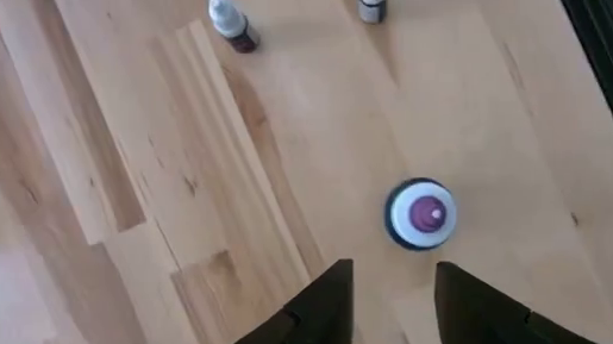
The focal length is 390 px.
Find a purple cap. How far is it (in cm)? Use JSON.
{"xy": [427, 211], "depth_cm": 15.5}
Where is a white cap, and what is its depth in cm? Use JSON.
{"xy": [229, 22], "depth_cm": 22.2}
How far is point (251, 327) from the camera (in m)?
0.255
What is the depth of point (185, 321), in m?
0.256
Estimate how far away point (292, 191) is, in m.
0.256
